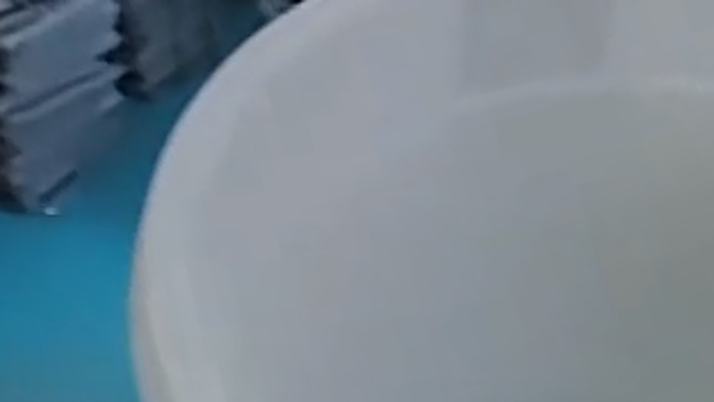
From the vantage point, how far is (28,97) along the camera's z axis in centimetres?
132.7

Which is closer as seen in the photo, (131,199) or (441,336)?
(441,336)

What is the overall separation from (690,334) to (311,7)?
37.2 cm

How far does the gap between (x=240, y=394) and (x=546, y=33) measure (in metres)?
0.264

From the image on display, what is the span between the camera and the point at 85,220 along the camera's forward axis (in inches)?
56.91

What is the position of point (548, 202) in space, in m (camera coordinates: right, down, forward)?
(0.118, 0.001, 0.794)

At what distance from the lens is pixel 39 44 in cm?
129.3

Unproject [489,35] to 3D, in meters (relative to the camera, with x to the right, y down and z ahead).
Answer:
(0.073, -0.091, 0.714)

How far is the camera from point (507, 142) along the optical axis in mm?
762

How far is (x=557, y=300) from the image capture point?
2.702 ft

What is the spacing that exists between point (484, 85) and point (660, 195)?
153mm

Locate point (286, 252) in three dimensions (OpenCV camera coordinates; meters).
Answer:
(-0.039, 0.028, 0.705)

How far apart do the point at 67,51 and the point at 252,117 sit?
0.743m

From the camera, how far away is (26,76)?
130.8cm

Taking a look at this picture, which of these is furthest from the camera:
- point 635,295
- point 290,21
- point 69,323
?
point 69,323

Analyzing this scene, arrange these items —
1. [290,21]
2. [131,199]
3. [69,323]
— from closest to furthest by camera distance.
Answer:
[290,21] → [69,323] → [131,199]

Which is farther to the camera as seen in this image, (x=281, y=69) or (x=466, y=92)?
(x=466, y=92)

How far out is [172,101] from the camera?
161.9cm

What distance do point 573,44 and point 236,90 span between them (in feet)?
0.721

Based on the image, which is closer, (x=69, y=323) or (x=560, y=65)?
(x=560, y=65)

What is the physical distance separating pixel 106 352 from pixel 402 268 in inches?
25.98

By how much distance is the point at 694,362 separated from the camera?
2.829ft

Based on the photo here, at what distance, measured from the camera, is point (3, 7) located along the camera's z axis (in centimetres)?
129.5
